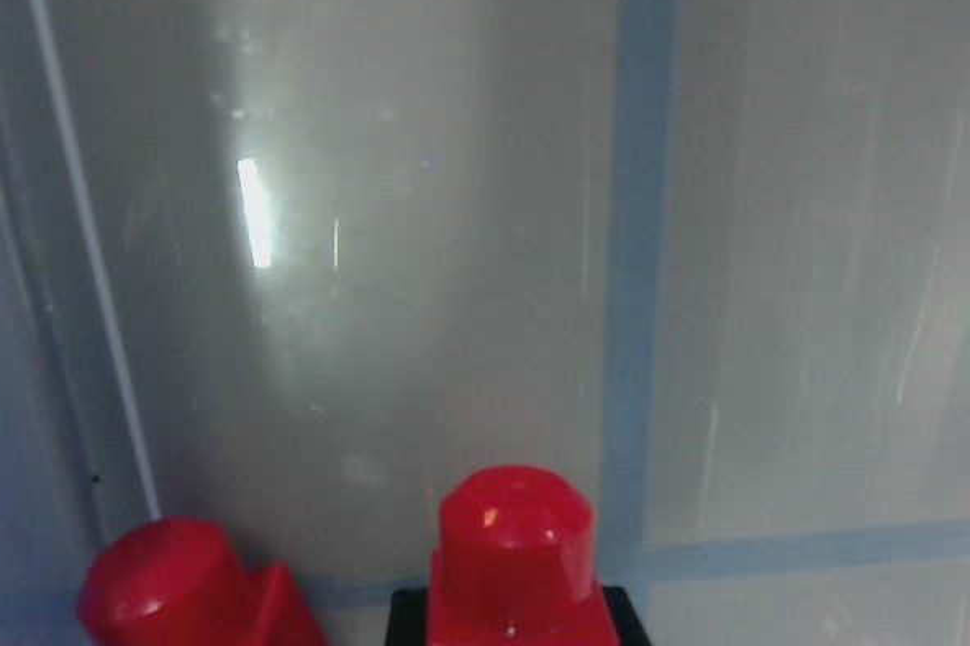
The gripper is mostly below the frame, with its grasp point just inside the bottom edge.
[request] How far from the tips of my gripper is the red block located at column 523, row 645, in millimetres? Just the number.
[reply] 44
